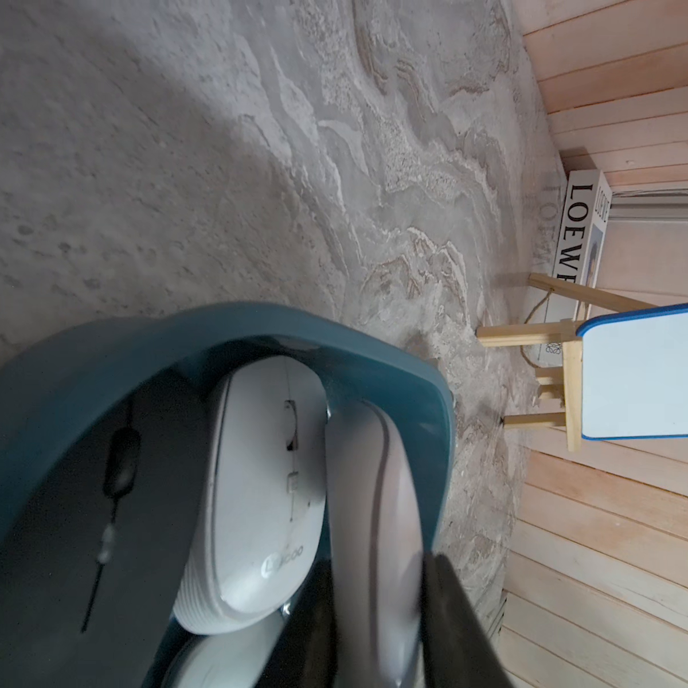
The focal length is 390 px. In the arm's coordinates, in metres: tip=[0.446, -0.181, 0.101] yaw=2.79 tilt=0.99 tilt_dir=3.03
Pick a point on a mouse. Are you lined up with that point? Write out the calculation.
Mouse: at (261, 522)
Going straight down, the gripper lands at: (236, 491)
Error right in the picture ≈ 0.006 m
Error up in the picture ≈ -0.013 m
Picture right, in the arm's axes = (cos(yaw), sin(yaw)) = (cos(2.79), sin(2.79)) = (-0.939, 0.344)
Picture up, in the arm's axes = (-sin(yaw), cos(yaw)) = (-0.344, -0.939)
Move = error right × picture right + error up × picture up = 0.006 × (-0.939, 0.344) + (-0.013) × (-0.344, -0.939) = (-0.001, 0.014) m
Target = tip + move = (0.446, -0.181) + (-0.001, 0.014) = (0.445, -0.167) m
Distance to move = √((-0.001)² + 0.014²) = 0.014 m
Lined up (within 0.02 m)? 0.014 < 0.02, so yes
